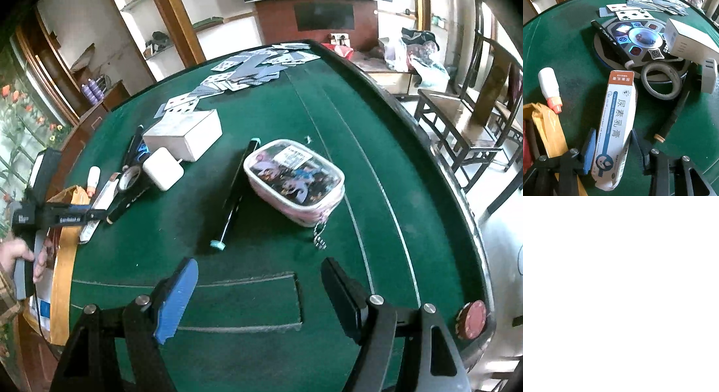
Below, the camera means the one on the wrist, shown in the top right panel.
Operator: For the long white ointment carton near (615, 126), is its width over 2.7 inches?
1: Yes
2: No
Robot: 2: No
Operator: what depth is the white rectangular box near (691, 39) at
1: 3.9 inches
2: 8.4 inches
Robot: 1: 3.9 inches
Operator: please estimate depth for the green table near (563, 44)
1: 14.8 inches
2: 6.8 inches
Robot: 2: 6.8 inches
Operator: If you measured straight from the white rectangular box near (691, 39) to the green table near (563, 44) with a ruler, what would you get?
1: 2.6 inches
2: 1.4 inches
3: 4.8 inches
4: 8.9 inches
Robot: 4: 8.9 inches
